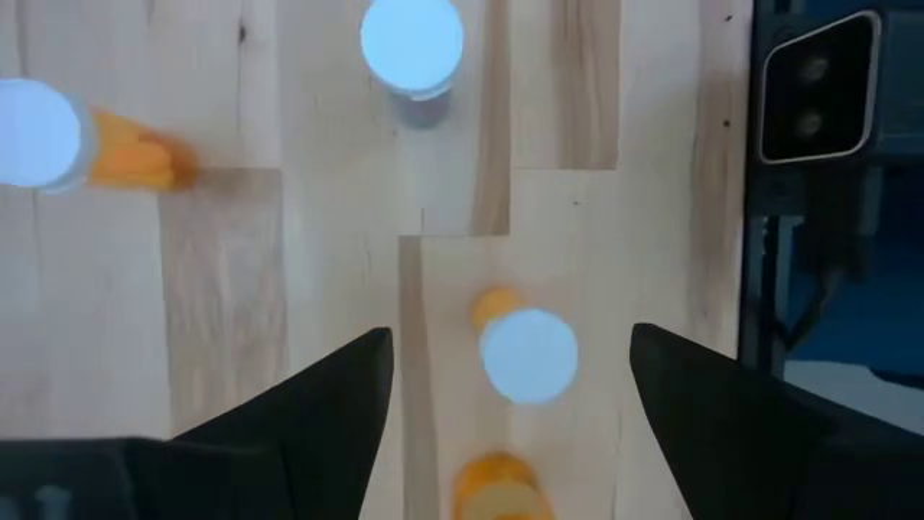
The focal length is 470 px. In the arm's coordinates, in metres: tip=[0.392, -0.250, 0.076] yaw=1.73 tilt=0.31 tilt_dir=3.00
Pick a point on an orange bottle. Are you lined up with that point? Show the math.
Orange bottle: at (529, 354)
Where the gripper would land: (500, 335)
Error right in the picture: about 0.008 m
Error up in the picture: about -0.006 m
Picture right, in the arm's axes = (cos(yaw), sin(yaw)) = (cos(1.73), sin(1.73)) = (-0.159, 0.987)
Picture up, in the arm's axes = (-sin(yaw), cos(yaw)) = (-0.987, -0.159)
Move = error right * picture right + error up * picture up = 0.008 * (-0.159, 0.987) + (-0.006) * (-0.987, -0.159) = (0.005, 0.009) m
Target = tip + move = (0.392, -0.250) + (0.005, 0.009) = (0.397, -0.241) m
Length of the move = sqrt(0.005^2 + 0.009^2) = 0.010 m
Lined up (within 0.02 m)? 0.010 < 0.02, so yes
